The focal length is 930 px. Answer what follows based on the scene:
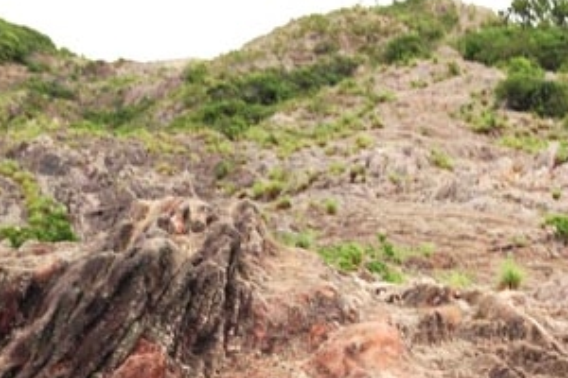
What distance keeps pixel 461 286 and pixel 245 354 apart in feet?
9.99

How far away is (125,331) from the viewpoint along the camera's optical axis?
573cm

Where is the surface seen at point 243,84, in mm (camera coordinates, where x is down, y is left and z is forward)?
(-4283, 1632, 38743)

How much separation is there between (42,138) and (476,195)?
13531 millimetres

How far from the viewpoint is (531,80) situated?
32.3m

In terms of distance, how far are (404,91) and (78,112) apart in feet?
52.3

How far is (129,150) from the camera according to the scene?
26.9 meters

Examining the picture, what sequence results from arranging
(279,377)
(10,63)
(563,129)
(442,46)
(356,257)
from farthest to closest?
(10,63) > (442,46) > (563,129) > (356,257) > (279,377)

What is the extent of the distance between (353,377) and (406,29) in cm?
4254

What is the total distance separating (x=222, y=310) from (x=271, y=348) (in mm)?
411

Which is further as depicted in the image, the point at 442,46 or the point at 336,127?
the point at 442,46

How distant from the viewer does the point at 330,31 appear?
1845 inches

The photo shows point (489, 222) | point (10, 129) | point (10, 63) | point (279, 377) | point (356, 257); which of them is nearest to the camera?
point (279, 377)

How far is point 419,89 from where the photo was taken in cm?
3517

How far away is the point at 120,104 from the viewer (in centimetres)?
4414

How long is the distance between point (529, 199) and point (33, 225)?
1043 centimetres

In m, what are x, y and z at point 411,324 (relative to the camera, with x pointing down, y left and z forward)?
(0.99, -0.93, 6.71)

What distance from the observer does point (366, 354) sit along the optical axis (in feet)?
19.2

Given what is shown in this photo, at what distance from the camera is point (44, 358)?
18.6 feet

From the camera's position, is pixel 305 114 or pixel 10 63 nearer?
pixel 305 114

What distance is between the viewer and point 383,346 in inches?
233

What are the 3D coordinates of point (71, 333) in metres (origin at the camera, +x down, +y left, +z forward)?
(0.89, 1.29, 5.76)

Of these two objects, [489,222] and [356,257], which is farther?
[489,222]
